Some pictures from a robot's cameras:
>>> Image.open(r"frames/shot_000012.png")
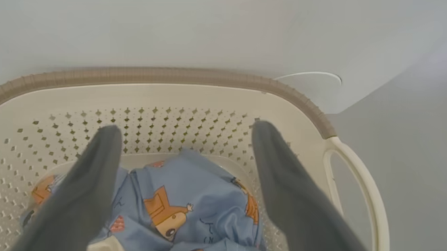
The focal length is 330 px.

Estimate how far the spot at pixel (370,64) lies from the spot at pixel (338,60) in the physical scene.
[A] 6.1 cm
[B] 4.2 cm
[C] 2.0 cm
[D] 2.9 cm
B
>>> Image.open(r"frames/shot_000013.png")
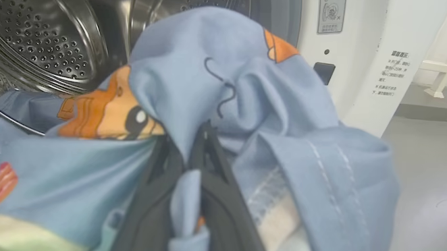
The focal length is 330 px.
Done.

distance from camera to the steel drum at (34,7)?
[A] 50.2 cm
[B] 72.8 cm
A
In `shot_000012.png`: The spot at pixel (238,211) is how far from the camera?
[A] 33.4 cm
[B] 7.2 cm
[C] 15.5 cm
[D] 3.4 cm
A
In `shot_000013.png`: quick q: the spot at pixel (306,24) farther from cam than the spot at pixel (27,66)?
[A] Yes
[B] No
B
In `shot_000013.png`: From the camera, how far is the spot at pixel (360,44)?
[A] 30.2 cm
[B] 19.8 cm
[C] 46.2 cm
A
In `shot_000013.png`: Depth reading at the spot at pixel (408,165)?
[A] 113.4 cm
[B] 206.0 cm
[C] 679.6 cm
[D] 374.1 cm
A
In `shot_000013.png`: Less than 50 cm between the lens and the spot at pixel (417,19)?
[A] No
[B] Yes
B
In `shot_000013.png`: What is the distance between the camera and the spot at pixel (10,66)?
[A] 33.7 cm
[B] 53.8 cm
B
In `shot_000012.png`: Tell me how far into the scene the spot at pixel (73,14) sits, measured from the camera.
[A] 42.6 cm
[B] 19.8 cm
B
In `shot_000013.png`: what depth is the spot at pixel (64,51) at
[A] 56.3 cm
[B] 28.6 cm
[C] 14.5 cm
A
